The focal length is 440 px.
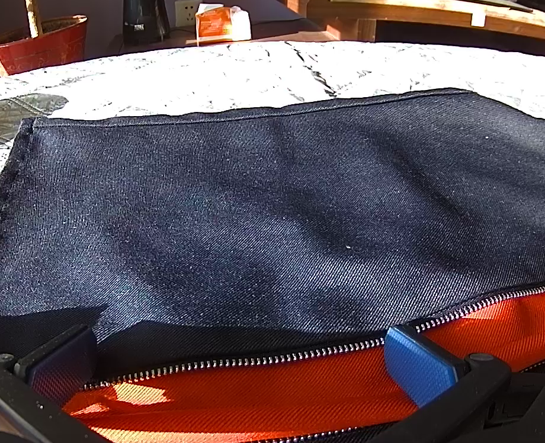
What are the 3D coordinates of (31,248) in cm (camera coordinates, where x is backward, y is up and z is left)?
(-18.8, -1.3, 11.5)

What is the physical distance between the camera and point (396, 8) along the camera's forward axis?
90.6cm

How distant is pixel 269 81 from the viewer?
384mm

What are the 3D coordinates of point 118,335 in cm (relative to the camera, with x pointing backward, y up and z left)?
(-15.1, -4.2, 5.6)

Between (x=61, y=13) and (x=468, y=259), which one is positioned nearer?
(x=468, y=259)

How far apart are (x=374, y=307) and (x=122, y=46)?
1071 mm

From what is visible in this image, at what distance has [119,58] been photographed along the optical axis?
0.451 metres

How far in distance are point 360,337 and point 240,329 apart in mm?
42

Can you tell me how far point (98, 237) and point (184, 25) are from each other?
3.647 feet

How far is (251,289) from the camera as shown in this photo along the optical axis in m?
0.171

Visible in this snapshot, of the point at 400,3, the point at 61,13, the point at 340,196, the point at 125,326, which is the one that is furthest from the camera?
the point at 61,13

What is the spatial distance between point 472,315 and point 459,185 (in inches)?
4.33

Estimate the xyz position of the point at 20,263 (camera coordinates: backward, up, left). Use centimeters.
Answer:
(-17.9, -1.9, 11.6)

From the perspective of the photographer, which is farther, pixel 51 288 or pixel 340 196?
pixel 340 196

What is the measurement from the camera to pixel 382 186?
23.3cm

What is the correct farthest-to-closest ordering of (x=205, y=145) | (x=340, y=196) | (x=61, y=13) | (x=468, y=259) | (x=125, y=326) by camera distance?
(x=61, y=13) → (x=205, y=145) → (x=340, y=196) → (x=468, y=259) → (x=125, y=326)

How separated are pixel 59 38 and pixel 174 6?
1.424 feet

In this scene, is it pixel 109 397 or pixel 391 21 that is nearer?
pixel 109 397

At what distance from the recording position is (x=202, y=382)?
0.135 m

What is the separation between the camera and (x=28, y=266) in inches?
7.01

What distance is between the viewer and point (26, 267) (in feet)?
0.584

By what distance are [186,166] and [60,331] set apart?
12.9 cm

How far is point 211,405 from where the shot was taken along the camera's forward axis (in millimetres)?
127
